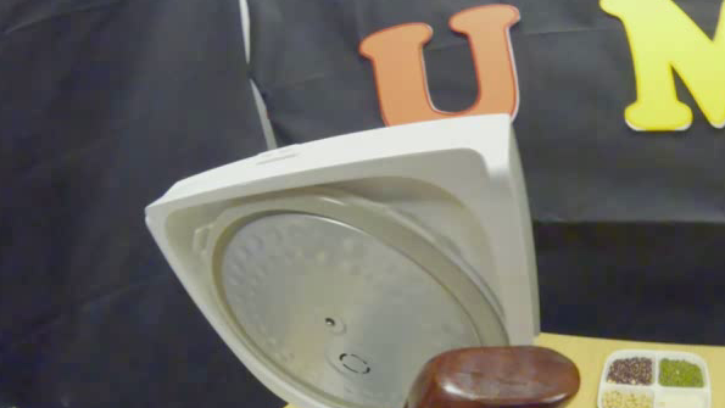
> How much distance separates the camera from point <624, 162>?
around 549 mm
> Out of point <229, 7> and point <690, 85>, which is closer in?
point <690, 85>
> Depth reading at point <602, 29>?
around 518 mm
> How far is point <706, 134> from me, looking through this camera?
around 455 mm
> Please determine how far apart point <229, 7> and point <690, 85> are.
around 917 mm
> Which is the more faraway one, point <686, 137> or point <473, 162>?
point <686, 137>
